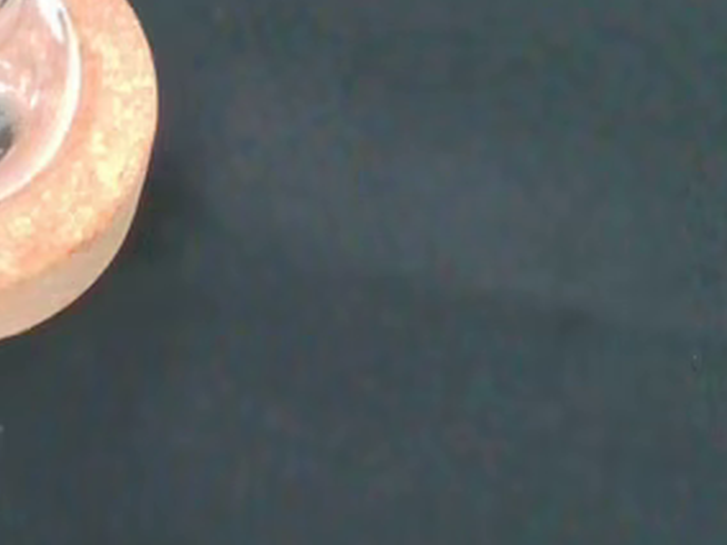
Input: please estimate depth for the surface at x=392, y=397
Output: 30 cm.
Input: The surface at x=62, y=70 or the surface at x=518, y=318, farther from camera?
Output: The surface at x=518, y=318.
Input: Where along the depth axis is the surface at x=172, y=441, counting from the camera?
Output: 28 cm.
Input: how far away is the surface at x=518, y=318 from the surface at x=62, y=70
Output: 10 cm.
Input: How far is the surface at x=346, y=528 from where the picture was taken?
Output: 28 cm.
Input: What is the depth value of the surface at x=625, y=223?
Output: 32 cm.
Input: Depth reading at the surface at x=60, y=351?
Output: 28 cm.
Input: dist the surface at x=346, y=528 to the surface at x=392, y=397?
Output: 3 cm.
